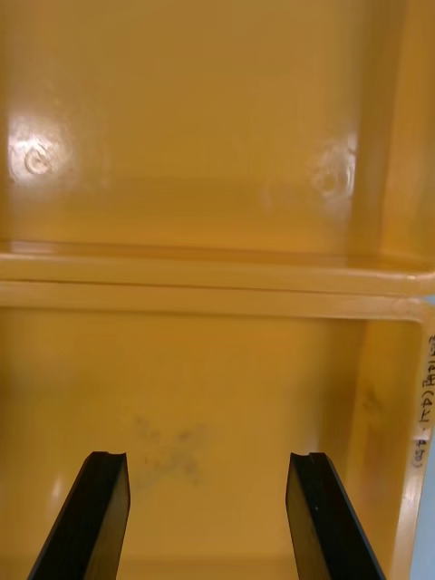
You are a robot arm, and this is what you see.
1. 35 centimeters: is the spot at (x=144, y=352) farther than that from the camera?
no
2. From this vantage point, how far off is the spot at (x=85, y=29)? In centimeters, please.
24.0
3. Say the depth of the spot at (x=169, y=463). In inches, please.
11.5
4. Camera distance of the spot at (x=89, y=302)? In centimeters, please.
20.6
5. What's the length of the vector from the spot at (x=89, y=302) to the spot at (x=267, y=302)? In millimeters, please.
104
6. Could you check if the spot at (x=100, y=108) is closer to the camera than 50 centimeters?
yes
